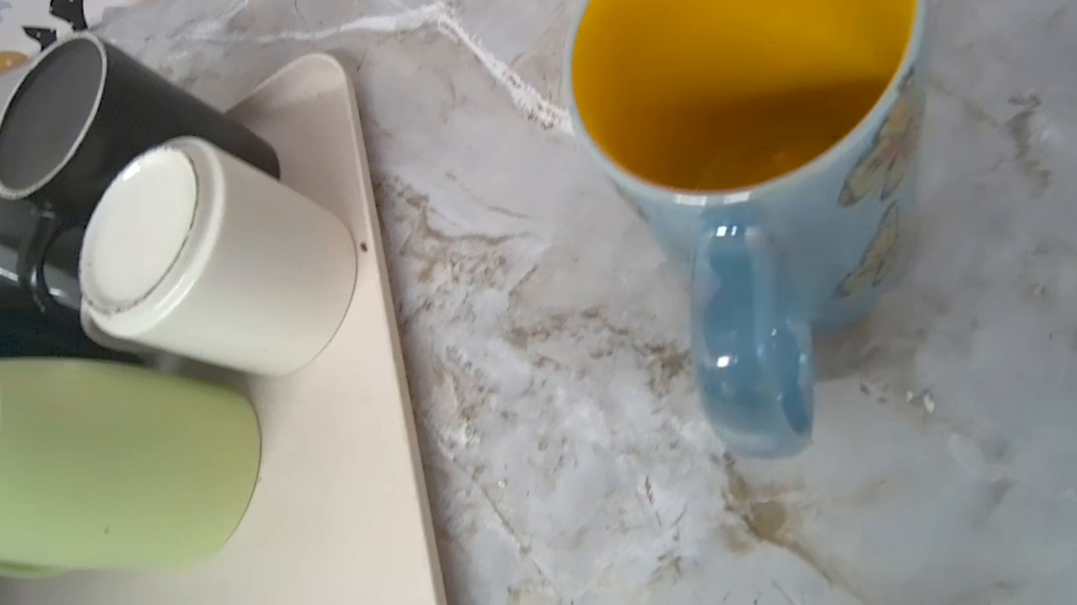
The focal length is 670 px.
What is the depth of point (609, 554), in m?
0.243
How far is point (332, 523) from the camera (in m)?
0.292
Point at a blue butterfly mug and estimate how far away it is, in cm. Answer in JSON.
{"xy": [746, 36], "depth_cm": 21.0}
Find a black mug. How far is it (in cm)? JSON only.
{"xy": [91, 110], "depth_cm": 28.6}
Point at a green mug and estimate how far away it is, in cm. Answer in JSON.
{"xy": [65, 462], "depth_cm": 24.7}
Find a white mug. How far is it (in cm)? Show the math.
Pixel: (217, 259)
Edge pixels: (194, 358), (243, 162)
Apparent span = sqrt((243 - 194)^2 + (358 - 162)^2) = 202 px
True span ≈ 8.0 cm
Distance from the camera = focal length * true span / apparent span = 670 * 8.0 / 202 = 26.5 cm
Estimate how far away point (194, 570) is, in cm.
31.3
